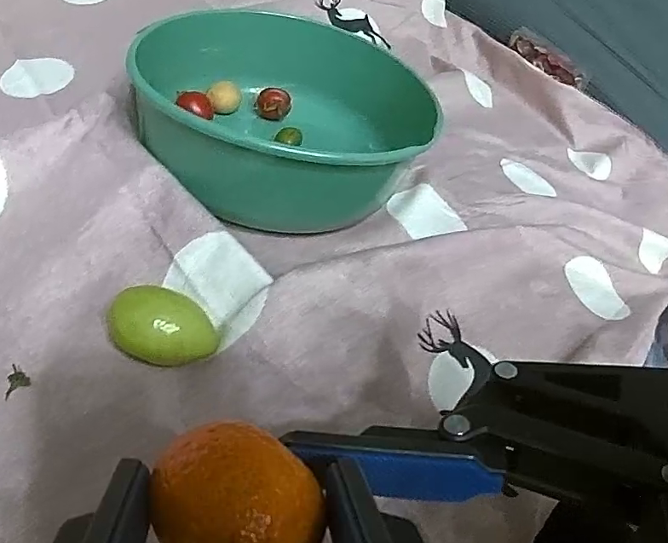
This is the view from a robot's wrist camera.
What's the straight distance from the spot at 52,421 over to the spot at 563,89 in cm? Around 71.9 centimetres.
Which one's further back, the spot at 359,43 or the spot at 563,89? My answer is the spot at 563,89.
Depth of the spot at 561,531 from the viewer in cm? About 23.6 centimetres.
